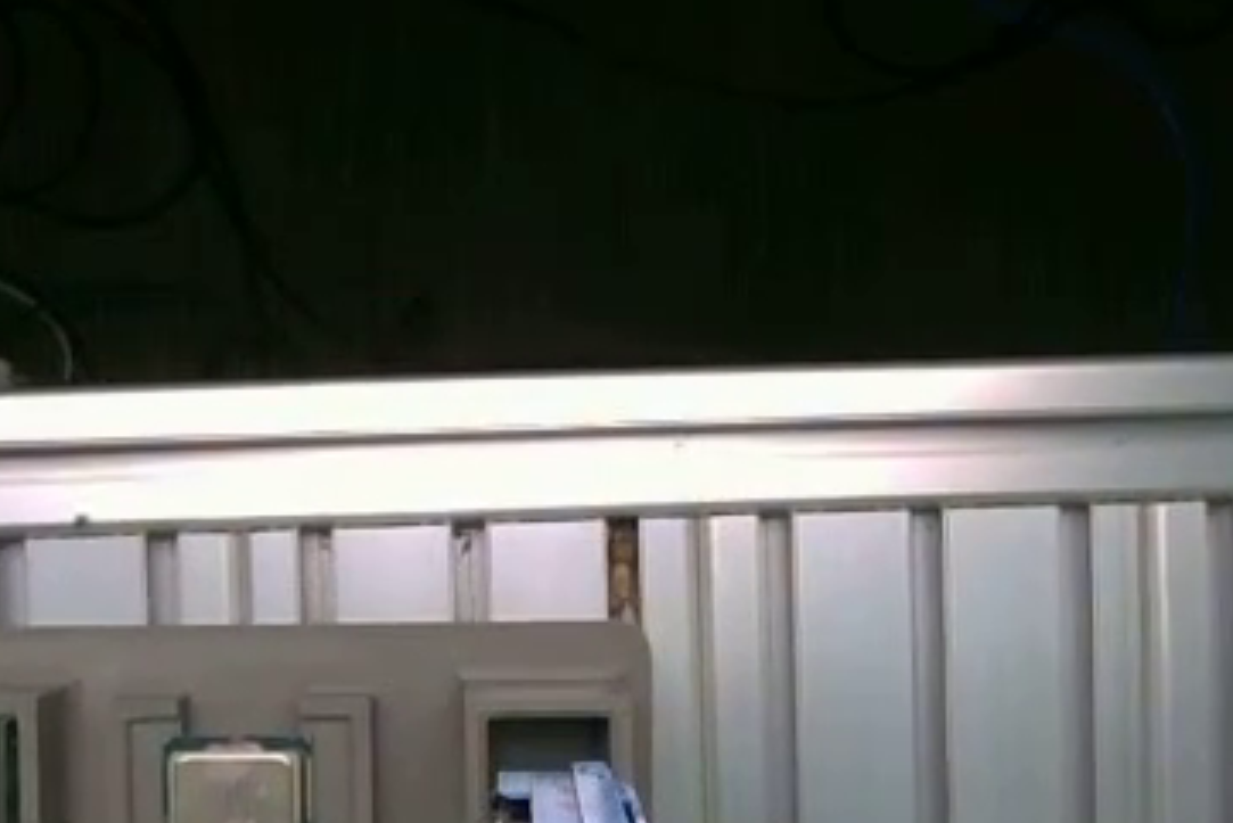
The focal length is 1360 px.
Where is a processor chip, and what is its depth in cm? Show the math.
Location: (237, 797)
Opposite edges: (169, 812), (305, 812)
Apparent size = 305 - 169 = 136 px
True size ≈ 3.3 cm
Depth = focal length · true size / apparent size = 1360 · 3.3 / 136 = 33.0 cm
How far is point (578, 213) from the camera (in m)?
1.15
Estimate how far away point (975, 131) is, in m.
1.16
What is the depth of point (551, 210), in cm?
115.2
